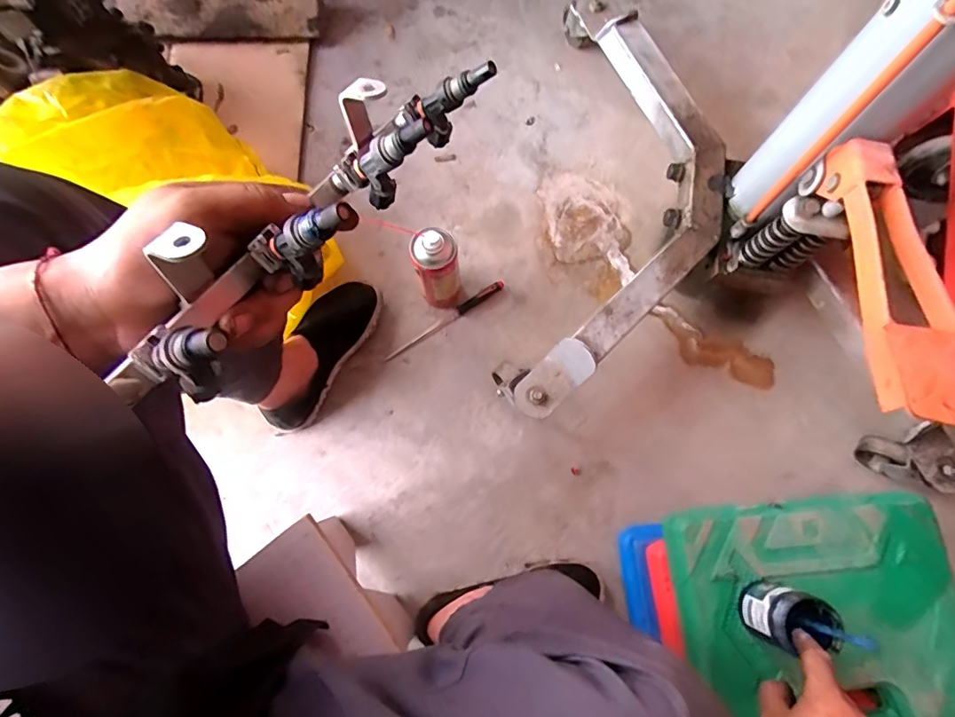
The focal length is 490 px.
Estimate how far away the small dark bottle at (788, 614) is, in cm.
48.9
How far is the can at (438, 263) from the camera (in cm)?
72.7
